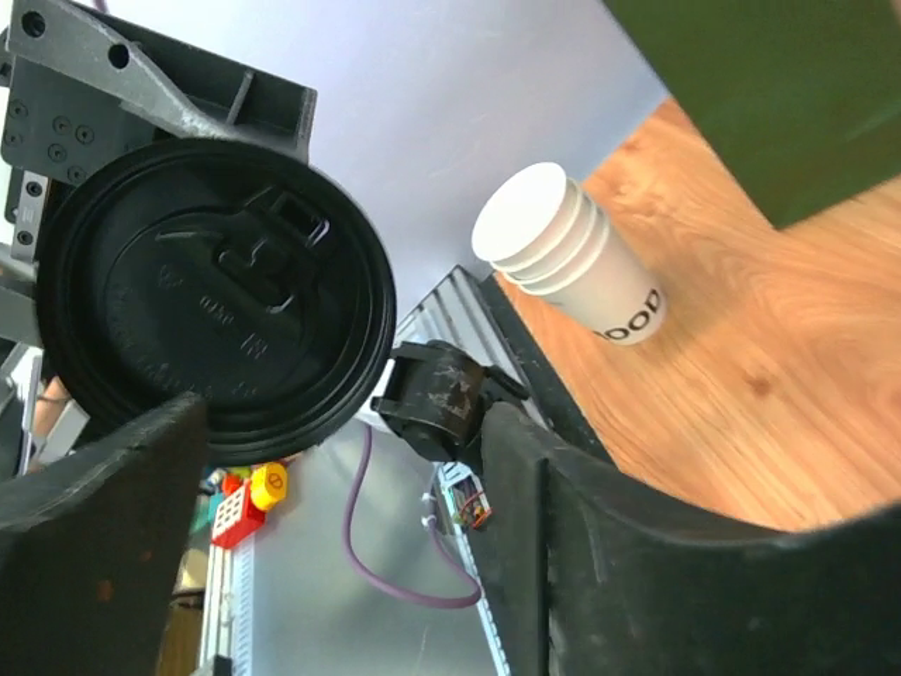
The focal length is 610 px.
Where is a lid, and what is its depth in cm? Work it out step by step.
Position in the image: (214, 292)
Endpoints: (37, 302), (393, 302)
Size in the image = 393 - 37 = 356 px
True size ≈ 9.1 cm
Depth = focal length * true size / size in the image = 610 * 9.1 / 356 = 15.6 cm
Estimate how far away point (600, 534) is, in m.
0.075
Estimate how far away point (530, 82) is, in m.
0.691
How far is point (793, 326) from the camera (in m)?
0.419
